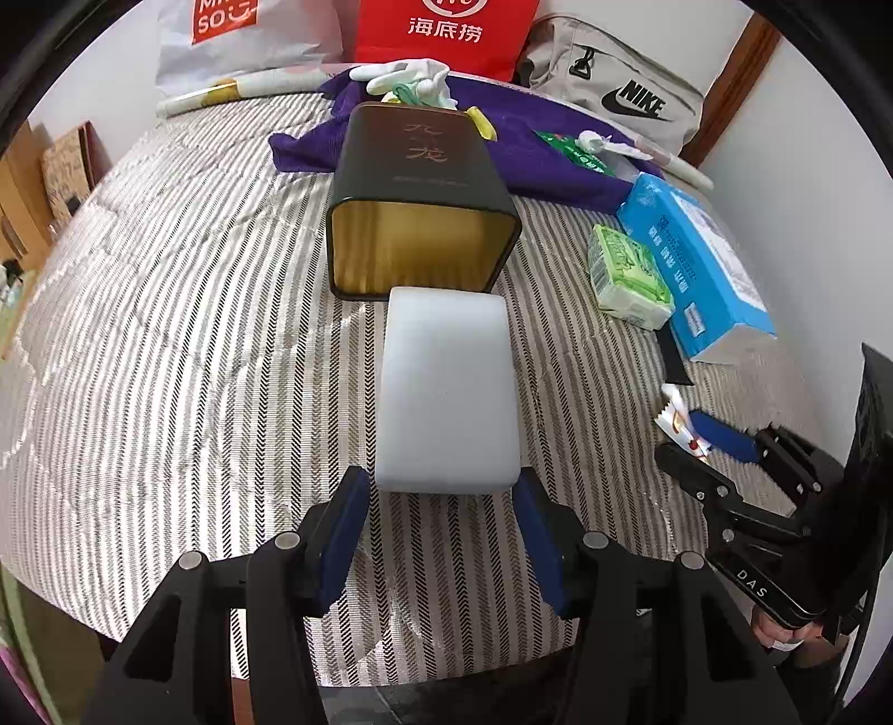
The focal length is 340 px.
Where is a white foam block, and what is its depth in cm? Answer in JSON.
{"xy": [447, 394], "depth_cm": 11.8}
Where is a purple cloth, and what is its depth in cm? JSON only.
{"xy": [531, 167], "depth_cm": 21.1}
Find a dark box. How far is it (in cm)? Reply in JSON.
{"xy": [423, 209], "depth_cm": 11.8}
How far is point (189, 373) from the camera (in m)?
0.132
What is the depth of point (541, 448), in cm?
15.5
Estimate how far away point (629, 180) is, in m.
0.273
